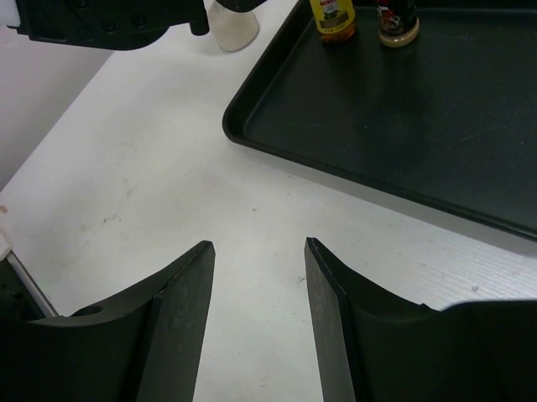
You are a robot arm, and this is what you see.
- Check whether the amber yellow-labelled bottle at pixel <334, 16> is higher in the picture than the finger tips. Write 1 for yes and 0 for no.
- 1.
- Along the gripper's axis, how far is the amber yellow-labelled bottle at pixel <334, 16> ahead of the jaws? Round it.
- The amber yellow-labelled bottle at pixel <334, 16> lies ahead of the gripper tips, along the gripper axis, by 30 centimetres.
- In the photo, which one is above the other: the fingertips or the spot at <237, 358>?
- In the photo, the fingertips are above the spot at <237, 358>.
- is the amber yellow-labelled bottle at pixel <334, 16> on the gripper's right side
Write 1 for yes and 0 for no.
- 1
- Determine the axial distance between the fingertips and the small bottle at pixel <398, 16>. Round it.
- The axial distance from the jaws to the small bottle at pixel <398, 16> is 26 centimetres.
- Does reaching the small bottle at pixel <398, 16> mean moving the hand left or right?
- The small bottle at pixel <398, 16> lies to the gripper's right.
